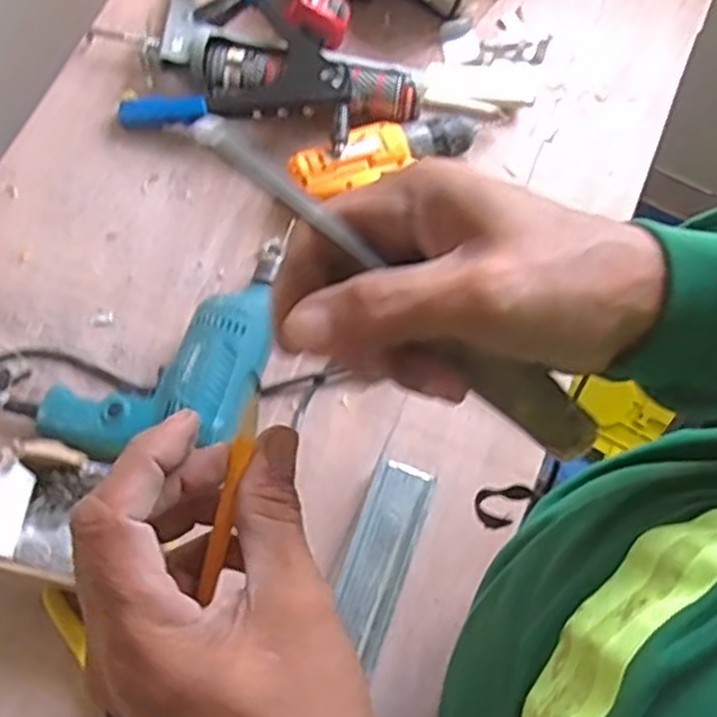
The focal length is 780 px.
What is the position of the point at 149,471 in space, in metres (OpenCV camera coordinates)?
(-0.067, 0.036, 0.250)

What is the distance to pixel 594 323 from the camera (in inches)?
10.66

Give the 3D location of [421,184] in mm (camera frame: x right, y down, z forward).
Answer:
(22, -62, 280)

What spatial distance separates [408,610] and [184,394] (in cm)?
25.6

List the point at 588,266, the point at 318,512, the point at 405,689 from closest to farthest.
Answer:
1. the point at 588,266
2. the point at 405,689
3. the point at 318,512

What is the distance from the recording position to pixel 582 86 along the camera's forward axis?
0.83 meters

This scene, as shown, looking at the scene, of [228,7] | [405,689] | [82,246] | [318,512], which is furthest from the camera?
[228,7]

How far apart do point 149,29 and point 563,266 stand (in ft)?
2.20

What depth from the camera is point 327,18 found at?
0.78m

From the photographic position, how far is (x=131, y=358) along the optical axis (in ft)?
2.34

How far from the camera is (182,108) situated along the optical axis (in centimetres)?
76.8

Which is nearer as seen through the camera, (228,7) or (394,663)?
(394,663)

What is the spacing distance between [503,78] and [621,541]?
604 millimetres

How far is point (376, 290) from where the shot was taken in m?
0.26

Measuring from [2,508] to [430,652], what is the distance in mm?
356

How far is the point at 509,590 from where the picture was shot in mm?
380

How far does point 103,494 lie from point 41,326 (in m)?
0.53

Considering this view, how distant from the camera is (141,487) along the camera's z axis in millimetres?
247

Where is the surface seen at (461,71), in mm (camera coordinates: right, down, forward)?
(105, -295, 810)

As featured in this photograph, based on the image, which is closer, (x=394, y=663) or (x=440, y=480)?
(x=394, y=663)

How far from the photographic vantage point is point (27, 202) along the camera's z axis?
0.76 metres

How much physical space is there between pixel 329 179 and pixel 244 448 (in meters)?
0.49
